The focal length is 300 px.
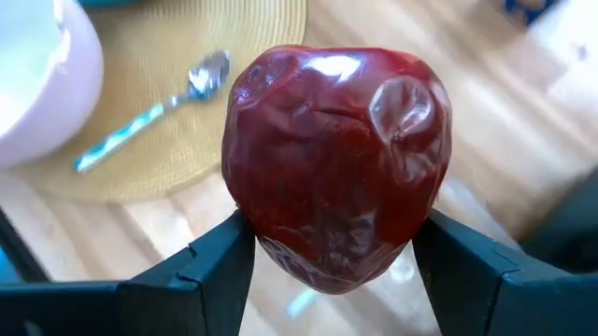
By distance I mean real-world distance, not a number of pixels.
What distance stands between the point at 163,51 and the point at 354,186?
30.1 centimetres

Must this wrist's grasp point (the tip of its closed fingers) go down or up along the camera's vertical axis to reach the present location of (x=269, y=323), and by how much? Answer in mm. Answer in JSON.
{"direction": "down", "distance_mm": 113}

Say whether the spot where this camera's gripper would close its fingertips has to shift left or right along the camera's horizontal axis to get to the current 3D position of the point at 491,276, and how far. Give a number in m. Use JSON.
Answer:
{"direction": "right", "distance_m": 0.029}

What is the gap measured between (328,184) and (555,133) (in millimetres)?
283

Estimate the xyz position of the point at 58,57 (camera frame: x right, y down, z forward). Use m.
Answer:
(-0.173, -0.079, 0.210)

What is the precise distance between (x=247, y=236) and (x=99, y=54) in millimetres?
267

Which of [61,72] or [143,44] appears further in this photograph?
[143,44]

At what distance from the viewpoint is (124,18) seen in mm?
310

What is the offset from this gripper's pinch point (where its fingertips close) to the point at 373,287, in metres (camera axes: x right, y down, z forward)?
(0.046, 0.081, 0.147)

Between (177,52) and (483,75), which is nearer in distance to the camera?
(483,75)

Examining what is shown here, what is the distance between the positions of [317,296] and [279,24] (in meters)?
0.252

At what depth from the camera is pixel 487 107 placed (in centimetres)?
26.8

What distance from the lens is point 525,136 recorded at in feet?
0.858

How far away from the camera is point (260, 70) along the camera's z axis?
8.3 centimetres

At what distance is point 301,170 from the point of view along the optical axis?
0.074m

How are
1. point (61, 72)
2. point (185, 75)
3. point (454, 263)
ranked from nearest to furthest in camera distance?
point (454, 263) < point (61, 72) < point (185, 75)

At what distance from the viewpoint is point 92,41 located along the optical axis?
0.253 meters

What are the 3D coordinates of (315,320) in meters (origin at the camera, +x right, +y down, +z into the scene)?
(0.008, 0.128, 0.256)

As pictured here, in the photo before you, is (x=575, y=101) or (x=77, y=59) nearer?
(x=77, y=59)

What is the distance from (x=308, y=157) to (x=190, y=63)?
0.271 m

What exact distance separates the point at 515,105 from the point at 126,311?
0.317m

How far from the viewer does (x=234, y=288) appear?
3.17 inches

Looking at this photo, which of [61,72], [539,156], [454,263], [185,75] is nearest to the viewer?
[454,263]

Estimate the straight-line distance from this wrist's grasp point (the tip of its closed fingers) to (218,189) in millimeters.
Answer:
192

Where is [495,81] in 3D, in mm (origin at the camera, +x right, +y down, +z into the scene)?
(170, -79, 270)

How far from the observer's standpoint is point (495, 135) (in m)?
0.264

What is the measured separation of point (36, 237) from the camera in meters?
0.288
